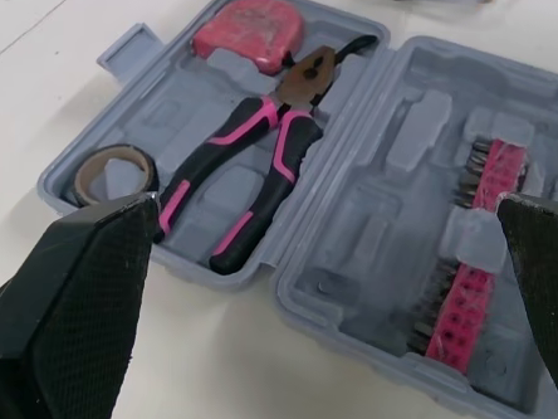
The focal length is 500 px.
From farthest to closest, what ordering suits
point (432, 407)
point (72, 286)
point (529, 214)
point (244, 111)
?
point (244, 111)
point (432, 407)
point (529, 214)
point (72, 286)

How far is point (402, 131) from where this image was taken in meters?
0.263

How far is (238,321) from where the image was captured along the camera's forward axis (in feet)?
0.722

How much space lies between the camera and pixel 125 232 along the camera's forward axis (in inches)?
3.29

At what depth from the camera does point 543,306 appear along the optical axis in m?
0.086

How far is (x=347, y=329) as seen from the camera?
212 mm

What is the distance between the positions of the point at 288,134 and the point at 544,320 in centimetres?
18.5

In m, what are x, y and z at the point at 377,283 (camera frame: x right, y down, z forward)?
(0.044, 0.033, 0.223)

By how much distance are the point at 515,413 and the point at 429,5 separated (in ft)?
0.883

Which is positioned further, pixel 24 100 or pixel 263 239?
pixel 24 100

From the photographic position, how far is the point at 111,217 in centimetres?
8.1

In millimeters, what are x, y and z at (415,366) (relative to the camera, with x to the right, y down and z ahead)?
(53, 61, 196)

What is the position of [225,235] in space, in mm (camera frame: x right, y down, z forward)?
(-25, 12, 234)

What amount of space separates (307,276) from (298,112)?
0.299 ft

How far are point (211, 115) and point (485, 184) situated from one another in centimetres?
14.8

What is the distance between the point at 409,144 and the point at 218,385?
15.1 centimetres

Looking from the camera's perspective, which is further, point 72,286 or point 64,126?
point 64,126

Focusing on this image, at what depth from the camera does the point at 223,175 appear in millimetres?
252

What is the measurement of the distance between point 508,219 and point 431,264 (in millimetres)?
132

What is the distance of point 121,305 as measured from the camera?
81 millimetres

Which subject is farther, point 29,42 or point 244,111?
point 29,42

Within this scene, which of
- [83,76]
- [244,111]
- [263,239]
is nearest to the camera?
[263,239]

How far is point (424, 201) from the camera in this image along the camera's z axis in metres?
0.244
